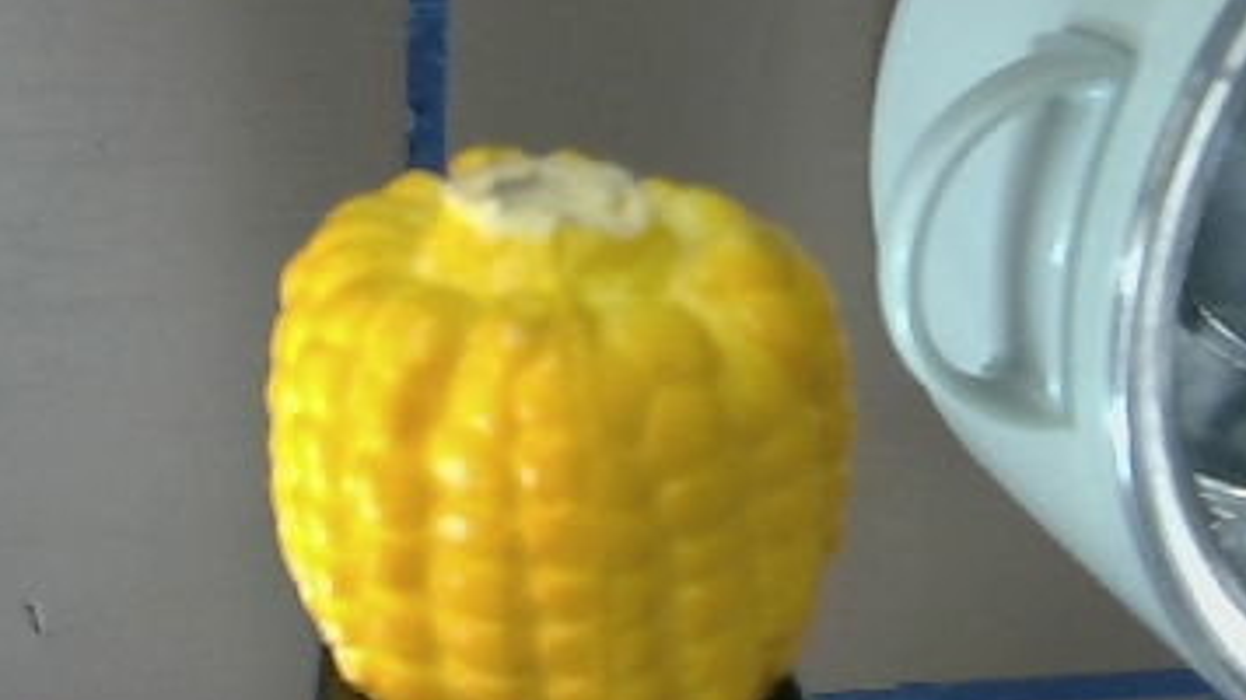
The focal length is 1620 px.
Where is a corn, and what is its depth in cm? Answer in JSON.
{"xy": [561, 414], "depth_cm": 12.1}
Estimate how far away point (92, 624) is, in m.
0.431
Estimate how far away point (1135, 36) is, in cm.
28.8
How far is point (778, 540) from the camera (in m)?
0.130
